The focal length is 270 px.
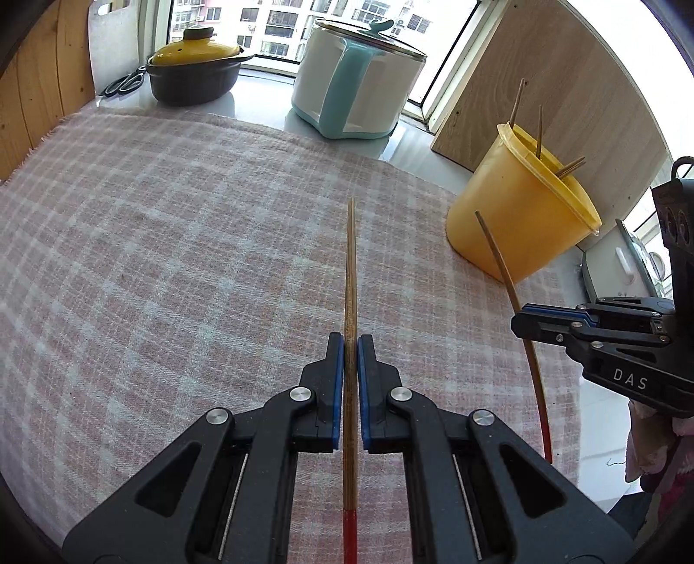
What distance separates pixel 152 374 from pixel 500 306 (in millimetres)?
329

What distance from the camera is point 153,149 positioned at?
0.23 meters

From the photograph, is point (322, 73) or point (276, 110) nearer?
point (322, 73)

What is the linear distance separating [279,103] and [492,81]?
13.68 inches

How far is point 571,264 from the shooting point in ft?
1.34

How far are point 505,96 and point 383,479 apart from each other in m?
0.52

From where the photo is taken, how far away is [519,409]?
0.20 m

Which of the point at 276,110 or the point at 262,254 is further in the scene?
the point at 276,110

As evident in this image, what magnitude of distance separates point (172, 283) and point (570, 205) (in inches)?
13.03

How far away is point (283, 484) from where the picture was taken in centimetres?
4.5

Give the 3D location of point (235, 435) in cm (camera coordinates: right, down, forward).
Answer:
(-3.3, 4.7, 6.2)

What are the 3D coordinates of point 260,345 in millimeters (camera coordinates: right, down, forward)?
(-59, 48, 170)

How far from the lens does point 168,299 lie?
0.529ft

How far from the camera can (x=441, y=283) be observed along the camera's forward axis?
9.89 inches

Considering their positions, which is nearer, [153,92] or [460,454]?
[460,454]

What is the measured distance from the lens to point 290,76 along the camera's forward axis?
41.5cm

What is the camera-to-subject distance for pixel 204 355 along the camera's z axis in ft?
0.50

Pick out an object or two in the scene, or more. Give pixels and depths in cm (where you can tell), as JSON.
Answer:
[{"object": "pink plaid cloth", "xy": [174, 260], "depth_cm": 17.7}, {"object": "yellow container", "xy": [521, 217], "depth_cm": 20.8}, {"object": "yellow lid", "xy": [195, 51]}]
